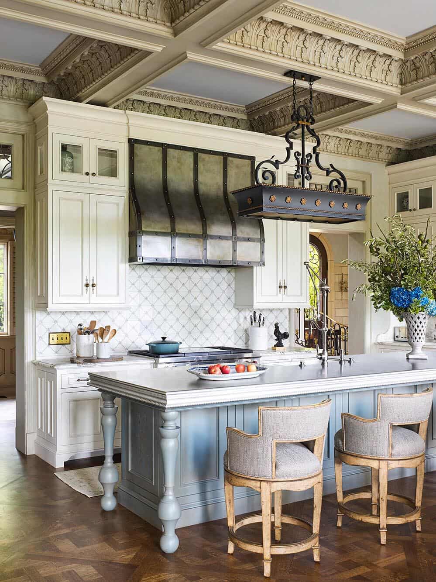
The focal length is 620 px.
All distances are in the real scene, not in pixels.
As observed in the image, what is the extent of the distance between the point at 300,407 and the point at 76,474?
2583mm

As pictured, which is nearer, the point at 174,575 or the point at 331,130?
the point at 174,575

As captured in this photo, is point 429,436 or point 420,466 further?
point 429,436

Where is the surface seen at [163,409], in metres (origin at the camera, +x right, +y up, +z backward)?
(-0.30, -0.65, -3.37)

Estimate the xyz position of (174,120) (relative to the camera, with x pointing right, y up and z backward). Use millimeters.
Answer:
(-432, 1701, -6168)

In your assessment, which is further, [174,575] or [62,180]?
[62,180]

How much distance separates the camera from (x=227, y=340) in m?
6.95

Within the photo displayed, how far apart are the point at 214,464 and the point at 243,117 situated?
424 cm

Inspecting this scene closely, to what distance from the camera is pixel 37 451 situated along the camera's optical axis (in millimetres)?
5812

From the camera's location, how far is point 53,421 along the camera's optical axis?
216 inches

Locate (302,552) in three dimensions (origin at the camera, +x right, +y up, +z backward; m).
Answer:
(0.48, -1.50, -3.53)

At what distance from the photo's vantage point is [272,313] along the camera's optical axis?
7309 mm

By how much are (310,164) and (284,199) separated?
3360 millimetres

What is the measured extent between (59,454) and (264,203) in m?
2.90

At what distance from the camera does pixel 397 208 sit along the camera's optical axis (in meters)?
8.02

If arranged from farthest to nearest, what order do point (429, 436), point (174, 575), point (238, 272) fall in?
point (238, 272) → point (429, 436) → point (174, 575)

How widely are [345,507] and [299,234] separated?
3.57 metres

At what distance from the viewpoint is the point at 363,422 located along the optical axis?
3.73 metres

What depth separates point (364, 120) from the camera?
22.9 ft

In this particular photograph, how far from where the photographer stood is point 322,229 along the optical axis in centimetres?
762

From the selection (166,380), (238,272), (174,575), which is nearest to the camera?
(174,575)

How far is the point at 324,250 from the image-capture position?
13.2 meters

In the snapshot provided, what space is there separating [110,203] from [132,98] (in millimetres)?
1169
